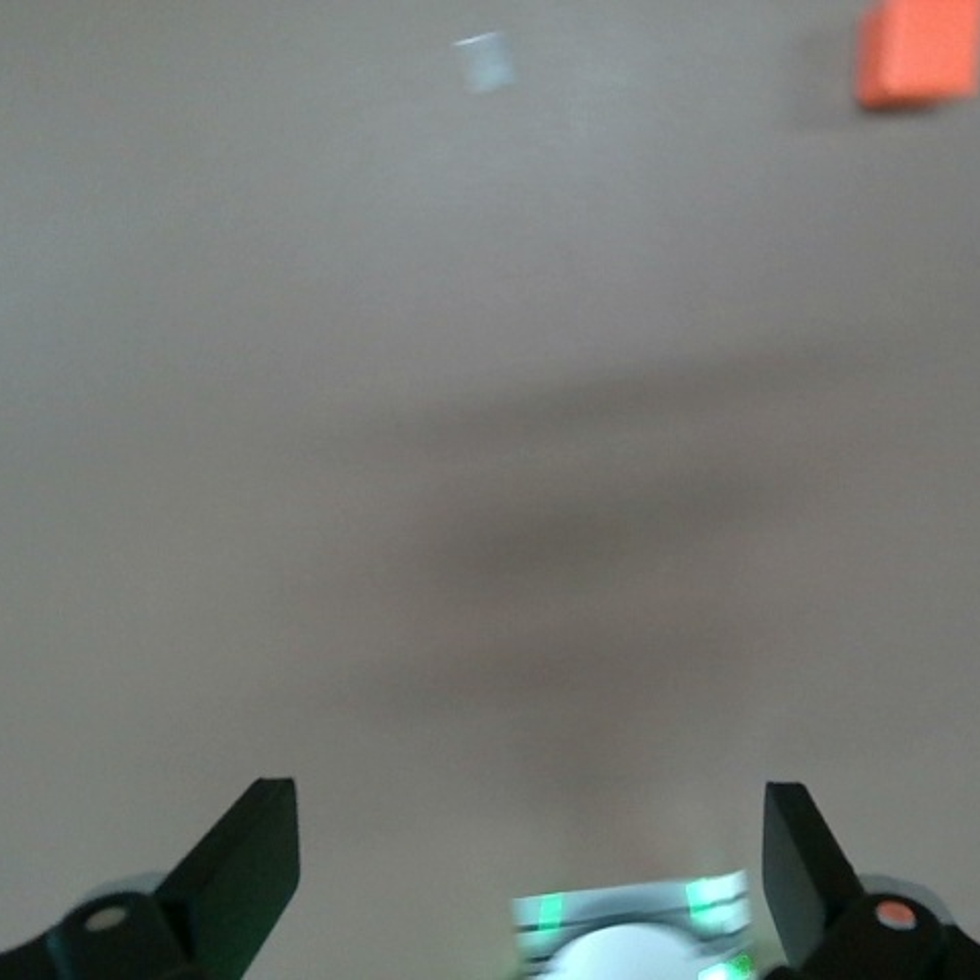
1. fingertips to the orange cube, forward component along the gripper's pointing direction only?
0.285 m
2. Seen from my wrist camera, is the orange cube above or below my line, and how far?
Up: 0.279 m
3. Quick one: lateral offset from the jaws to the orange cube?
Right: 0.191 m
